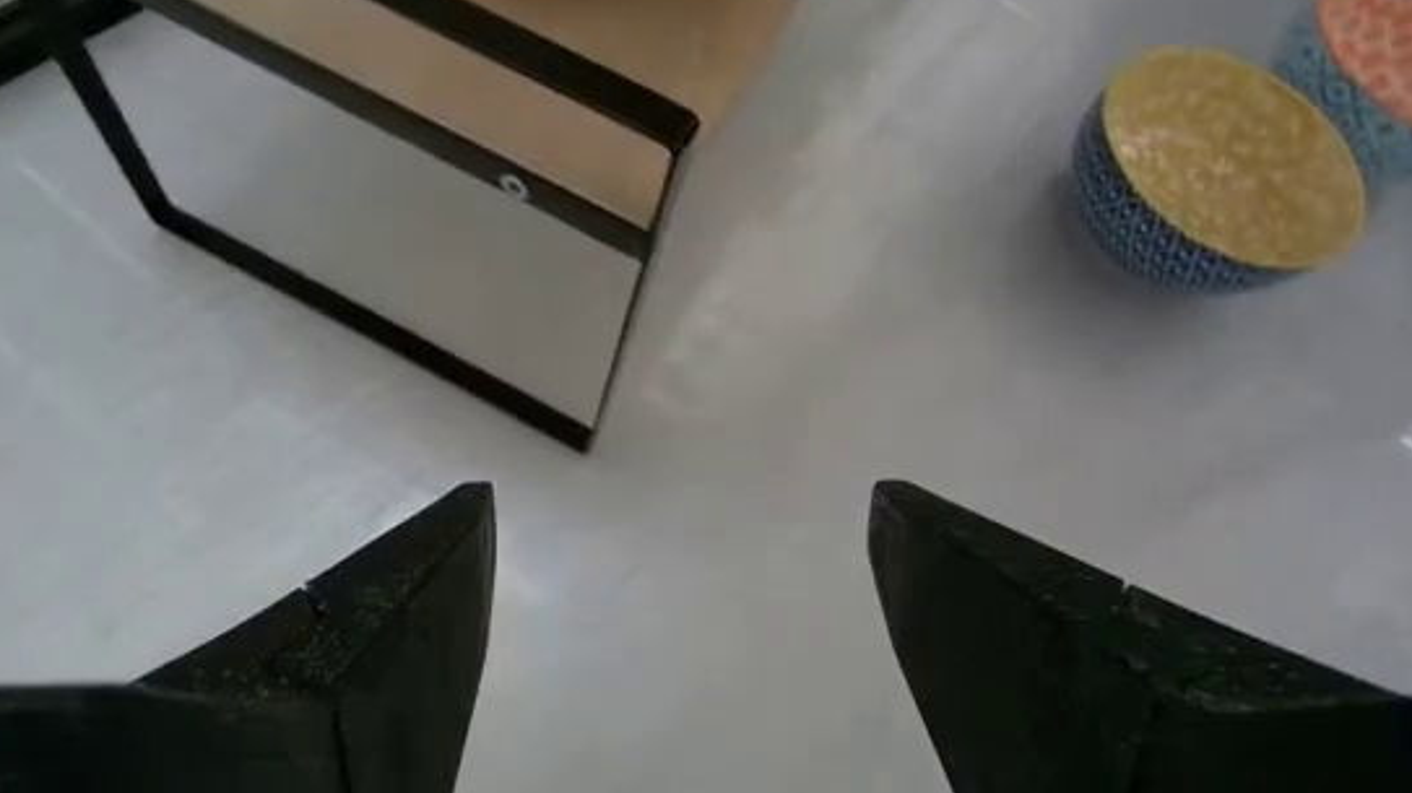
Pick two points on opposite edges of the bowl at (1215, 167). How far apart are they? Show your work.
Physical span ~ 11.4 cm
Edges: (1101, 96), (1319, 264)
Span in the image = sqrt((1319 - 1101)**2 + (264 - 96)**2) = 275 px
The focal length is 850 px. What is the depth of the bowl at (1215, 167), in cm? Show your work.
Distance from the camera = focal length * physical span / span in the image = 850 * 11.4 / 275 = 35.2 cm
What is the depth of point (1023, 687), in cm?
7.4
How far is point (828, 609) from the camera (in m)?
0.31
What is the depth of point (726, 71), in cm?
22.3
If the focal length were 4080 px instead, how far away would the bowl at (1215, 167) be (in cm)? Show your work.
Distance from the camera = focal length * physical span / span in the image = 4080 * 11.4 / 275 = 169.1 cm
